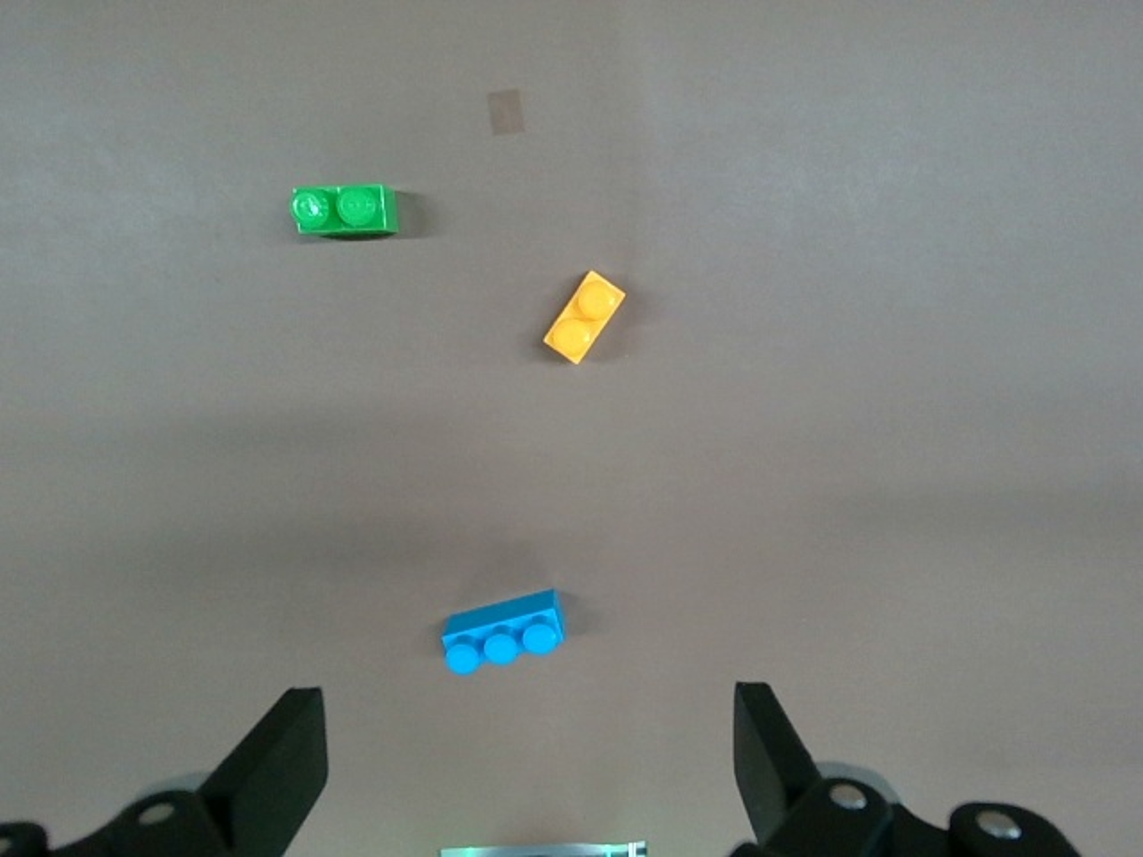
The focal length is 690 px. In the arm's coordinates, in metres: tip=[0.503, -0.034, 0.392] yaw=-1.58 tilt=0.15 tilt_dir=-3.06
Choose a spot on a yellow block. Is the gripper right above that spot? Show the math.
Yellow block: pixel (597, 299)
Where the gripper would land: (557, 397)
Offset right in the image ≈ 0.031 m
Offset up in the image ≈ 0.078 m
Image right, in the arm's axes = (cos(yaw), sin(yaw)) = (cos(-1.58), sin(-1.58)) = (-0.009, -1.000)
Image up, in the arm's axes = (-sin(yaw), cos(yaw)) = (1.000, -0.009)
Move = offset right × image right + offset up × image up = 0.031 × (-0.009, -1.000) + 0.078 × (1.000, -0.009) = (0.078, -0.032) m
Goal = tip + move = (0.503, -0.034) + (0.078, -0.032) = (0.581, -0.066) m
Distance to move = √(0.078² + (-0.032)²) = 0.084 m
Lined up (within 0.02 m)? 0.084 ≥ 0.02, so no
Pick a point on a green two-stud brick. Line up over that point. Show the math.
Green two-stud brick: pixel (350, 209)
Where the gripper would land: (557, 397)
Offset right in the image ≈ -0.137 m
Offset up in the image ≈ 0.142 m
Image right, in the arm's axes = (cos(yaw), sin(yaw)) = (cos(-1.58), sin(-1.58)) = (-0.009, -1.000)
Image up, in the arm's axes = (-sin(yaw), cos(yaw)) = (1.000, -0.009)
Move = offset right × image right + offset up × image up = -0.137 × (-0.009, -1.000) + 0.142 × (1.000, -0.009) = (0.143, 0.136) m
Goal = tip + move = (0.503, -0.034) + (0.143, 0.136) = (0.646, 0.102) m
Distance to move = √(0.143² + 0.136²) = 0.197 m
Lined up to begin with (within 0.02 m)? 0.197 ≥ 0.02, so no
